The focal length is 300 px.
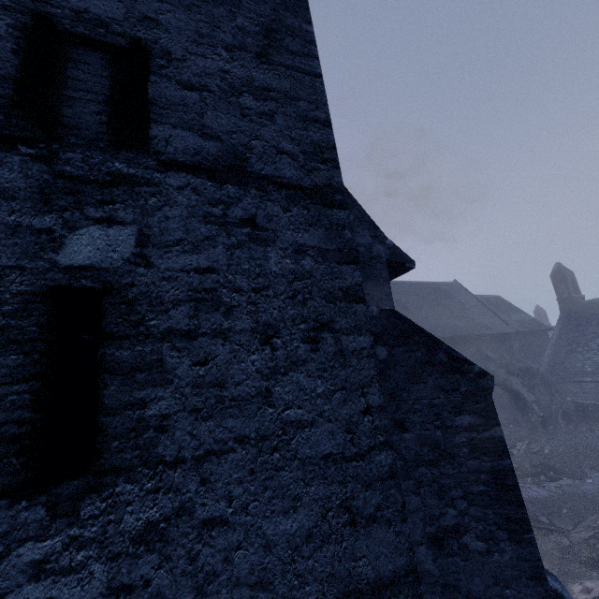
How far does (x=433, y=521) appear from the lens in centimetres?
424

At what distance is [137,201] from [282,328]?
1071 mm

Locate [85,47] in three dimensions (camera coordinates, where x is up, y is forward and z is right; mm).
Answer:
(1503, 1784, -1274)

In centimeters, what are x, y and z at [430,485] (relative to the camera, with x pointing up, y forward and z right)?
(-270, 435, 191)

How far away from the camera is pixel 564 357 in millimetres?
24219

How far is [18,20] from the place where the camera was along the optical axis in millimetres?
1674

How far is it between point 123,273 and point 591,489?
55.7 ft

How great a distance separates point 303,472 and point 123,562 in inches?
33.2

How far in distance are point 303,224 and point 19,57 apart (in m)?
1.79

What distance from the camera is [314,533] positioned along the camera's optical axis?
1.53 metres

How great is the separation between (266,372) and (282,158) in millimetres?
1481

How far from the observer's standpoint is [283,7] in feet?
8.51

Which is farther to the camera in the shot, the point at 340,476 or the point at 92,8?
the point at 92,8

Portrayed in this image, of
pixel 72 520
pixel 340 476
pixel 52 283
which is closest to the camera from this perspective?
pixel 72 520

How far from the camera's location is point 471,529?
4117 mm

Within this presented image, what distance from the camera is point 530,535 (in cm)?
393

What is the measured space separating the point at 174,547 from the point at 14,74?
2480 mm

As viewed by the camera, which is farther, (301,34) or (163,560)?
(301,34)

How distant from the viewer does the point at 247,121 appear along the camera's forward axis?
2.10m

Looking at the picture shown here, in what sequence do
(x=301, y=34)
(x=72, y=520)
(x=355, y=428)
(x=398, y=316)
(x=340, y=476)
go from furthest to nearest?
(x=398, y=316)
(x=301, y=34)
(x=355, y=428)
(x=340, y=476)
(x=72, y=520)

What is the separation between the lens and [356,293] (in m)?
2.04

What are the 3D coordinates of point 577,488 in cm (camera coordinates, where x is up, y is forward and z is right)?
(-721, 1145, 1064)
